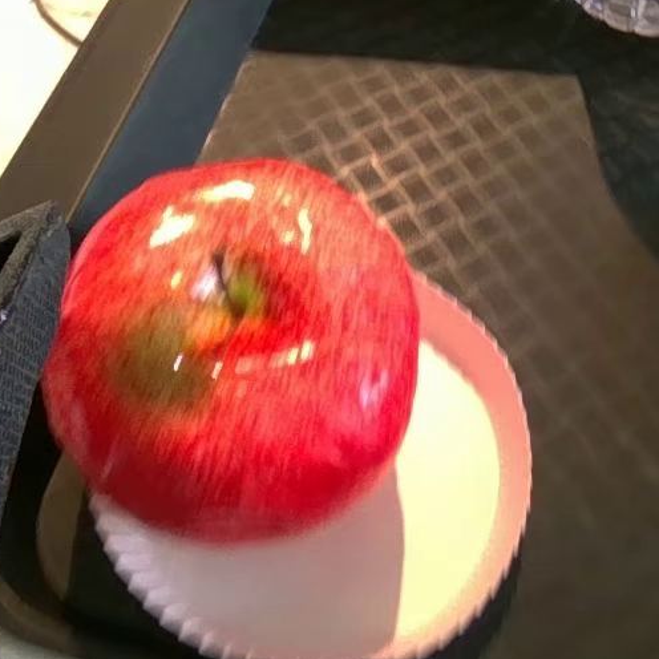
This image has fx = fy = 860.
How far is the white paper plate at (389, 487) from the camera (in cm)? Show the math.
True size ≈ 9.7 cm
Edges: (177, 635), (519, 397)
Size in the image = √((519 - 177)² + (635 - 397)²) = 417 px
Depth = focal length · true size / size in the image = 860 · 9.7 / 417 = 20.0 cm
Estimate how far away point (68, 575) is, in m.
0.198
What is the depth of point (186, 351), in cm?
15.2
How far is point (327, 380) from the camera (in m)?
0.154
